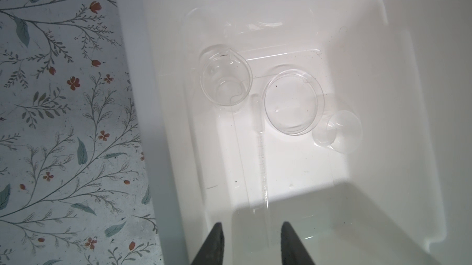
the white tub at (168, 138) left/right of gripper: left
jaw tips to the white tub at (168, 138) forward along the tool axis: 0.8 in
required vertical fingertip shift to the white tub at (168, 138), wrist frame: up: 1.7 in
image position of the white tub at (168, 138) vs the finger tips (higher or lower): higher
